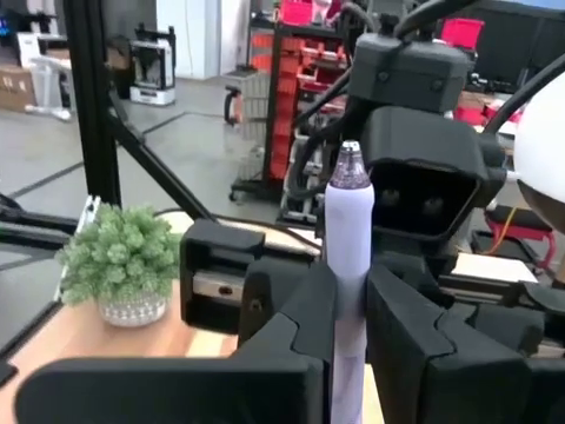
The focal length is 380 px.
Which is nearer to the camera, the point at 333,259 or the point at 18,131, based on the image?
the point at 333,259

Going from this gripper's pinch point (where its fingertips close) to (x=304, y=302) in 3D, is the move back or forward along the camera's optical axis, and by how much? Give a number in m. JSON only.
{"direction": "back", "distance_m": 0.030}

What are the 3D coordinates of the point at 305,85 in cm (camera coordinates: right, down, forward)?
(13.8, -74.2, 222.7)

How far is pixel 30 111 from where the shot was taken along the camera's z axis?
14.236 ft

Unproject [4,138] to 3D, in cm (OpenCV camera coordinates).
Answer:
(-250.0, -66.3, 358.2)

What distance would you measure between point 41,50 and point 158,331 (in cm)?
511.5

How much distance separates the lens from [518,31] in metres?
3.175

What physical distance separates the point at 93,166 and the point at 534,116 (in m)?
0.550

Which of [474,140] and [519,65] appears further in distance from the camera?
[519,65]

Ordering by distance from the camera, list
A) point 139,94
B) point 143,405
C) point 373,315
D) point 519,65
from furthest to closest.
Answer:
point 139,94 → point 519,65 → point 373,315 → point 143,405

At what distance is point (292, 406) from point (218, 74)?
6.004 m

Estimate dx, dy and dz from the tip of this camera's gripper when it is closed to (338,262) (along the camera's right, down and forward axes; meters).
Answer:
(-0.004, -0.006, -0.011)

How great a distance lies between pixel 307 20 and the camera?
7.040 ft

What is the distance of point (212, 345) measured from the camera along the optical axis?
1.557ft

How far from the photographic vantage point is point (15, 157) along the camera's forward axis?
3.219m

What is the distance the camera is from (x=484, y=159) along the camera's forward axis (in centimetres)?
15.0

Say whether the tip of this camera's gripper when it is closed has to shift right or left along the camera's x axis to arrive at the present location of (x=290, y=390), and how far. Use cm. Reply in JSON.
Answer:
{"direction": "left", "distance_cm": 1.8}

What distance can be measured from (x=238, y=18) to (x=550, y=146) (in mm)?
5914

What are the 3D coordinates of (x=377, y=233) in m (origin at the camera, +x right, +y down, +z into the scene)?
(0.044, 0.010, 0.174)

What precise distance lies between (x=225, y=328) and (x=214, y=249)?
0.044 metres

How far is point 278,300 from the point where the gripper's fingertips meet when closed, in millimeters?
47

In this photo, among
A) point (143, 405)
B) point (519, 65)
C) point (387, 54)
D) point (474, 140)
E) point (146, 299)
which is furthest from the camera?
point (519, 65)

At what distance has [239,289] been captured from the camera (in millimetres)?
172

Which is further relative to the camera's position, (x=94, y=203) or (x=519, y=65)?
(x=519, y=65)

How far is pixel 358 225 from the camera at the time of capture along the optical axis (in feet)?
0.307

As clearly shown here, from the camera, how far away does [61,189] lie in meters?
2.784

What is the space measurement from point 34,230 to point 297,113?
192.4 cm
